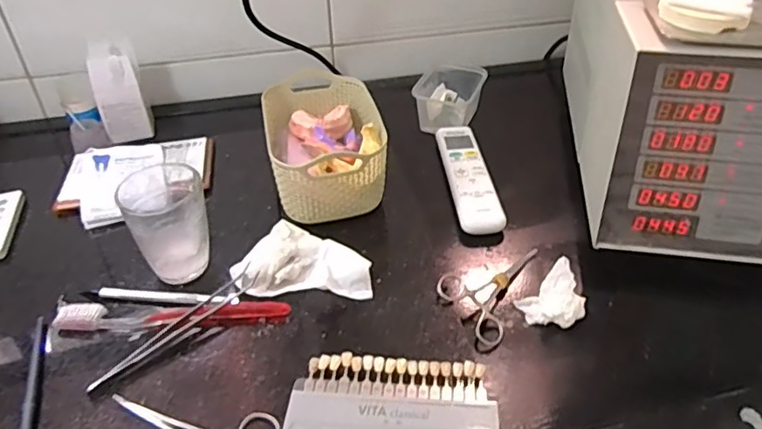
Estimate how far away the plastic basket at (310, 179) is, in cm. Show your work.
Opposite edges: (319, 73), (319, 224)
Real span across the line of sight ≈ 16.3 cm
Apparent span = 224 - 73 = 151 px
Focal length ≈ 560 px
Depth = focal length · real span / apparent span = 560 · 16.3 / 151 = 60.5 cm
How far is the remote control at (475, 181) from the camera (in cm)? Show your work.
Opposite edges: (457, 127), (486, 236)
Real span across the line of sight ≈ 12.9 cm
Apparent span = √((486 - 457)² + (236 - 127)²) = 113 px
Depth = focal length · real span / apparent span = 560 · 12.9 / 113 = 63.9 cm
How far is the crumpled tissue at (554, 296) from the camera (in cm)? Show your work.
Opposite edges: (525, 323), (575, 275)
Real span across the line of sight ≈ 6.0 cm
Apparent span = √((575 - 525)² + (323 - 275)²) = 69 px
Depth = focal length · real span / apparent span = 560 · 6.0 / 69 = 48.7 cm
